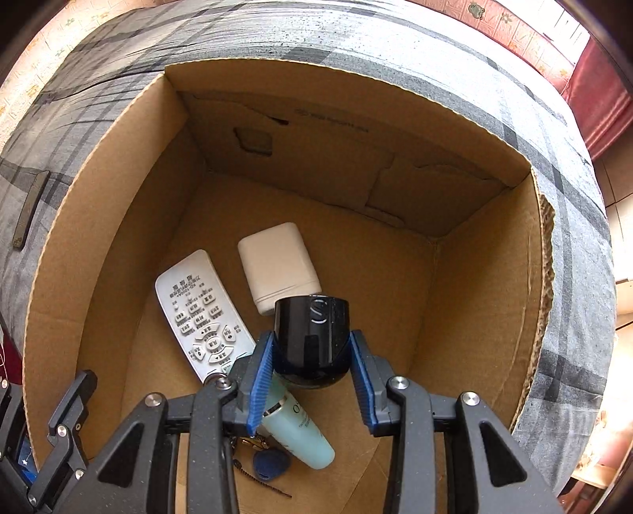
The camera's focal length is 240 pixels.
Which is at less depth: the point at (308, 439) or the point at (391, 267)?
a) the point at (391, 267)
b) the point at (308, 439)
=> b)
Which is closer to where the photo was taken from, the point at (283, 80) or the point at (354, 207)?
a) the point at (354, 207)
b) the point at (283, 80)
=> b)
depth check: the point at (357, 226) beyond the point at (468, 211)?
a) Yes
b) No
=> a)
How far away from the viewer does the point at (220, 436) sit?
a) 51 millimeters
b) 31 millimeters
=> a)
